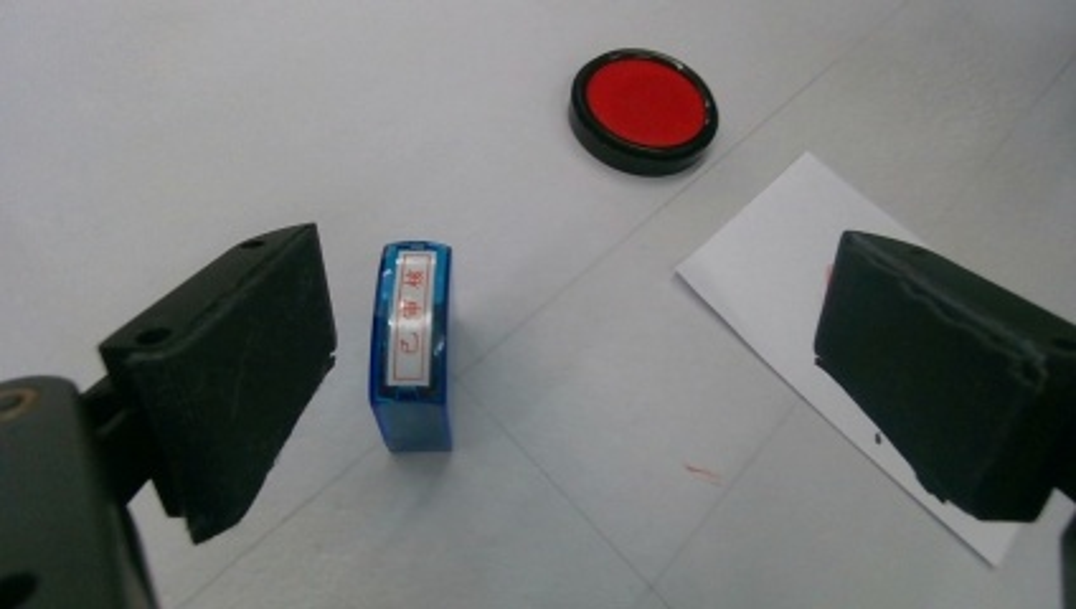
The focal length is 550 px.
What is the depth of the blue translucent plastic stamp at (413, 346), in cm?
14.1
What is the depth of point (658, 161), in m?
0.238
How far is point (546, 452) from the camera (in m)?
0.185
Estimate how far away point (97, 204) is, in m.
0.206
